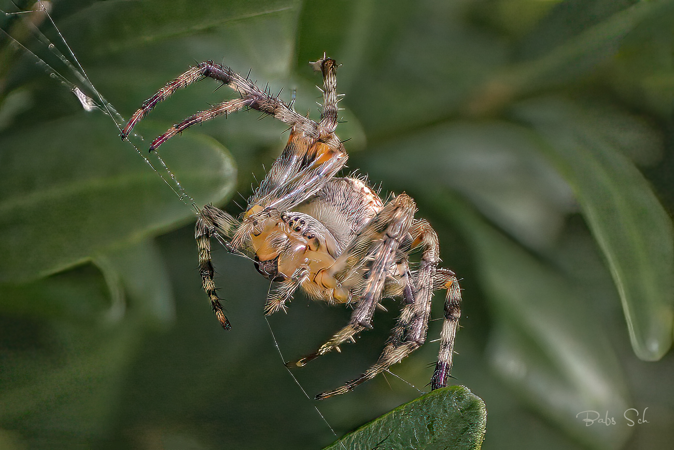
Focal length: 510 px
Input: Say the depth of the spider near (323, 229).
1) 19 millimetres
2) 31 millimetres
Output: 2
